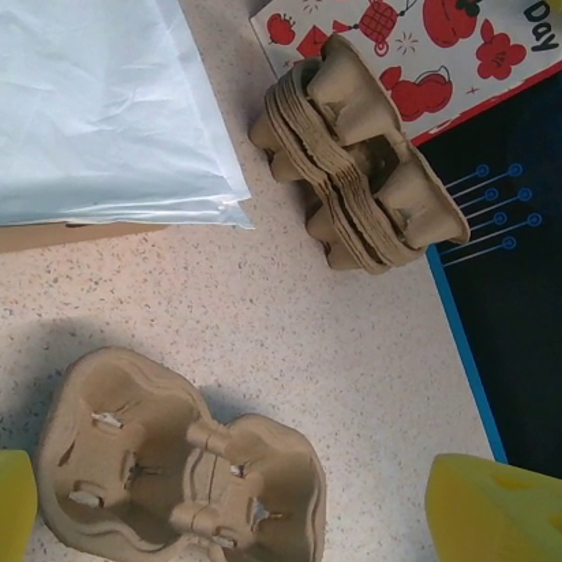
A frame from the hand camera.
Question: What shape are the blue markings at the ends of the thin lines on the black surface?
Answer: They are round.

Question: How far in the gripper's pointing direction does the single pulp tray seen at (182,469) lie beyond the fingertips in centimeters?
Answer: 15.6 centimeters

Question: How far left or right of the fingertips is the single pulp tray seen at (182,469) in centimeters?
Answer: left by 2.7 centimeters

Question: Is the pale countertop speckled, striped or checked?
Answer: Speckled

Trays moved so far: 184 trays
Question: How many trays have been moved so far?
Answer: So far, 184 trays have been moved.

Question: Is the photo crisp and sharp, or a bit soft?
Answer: A bit soft

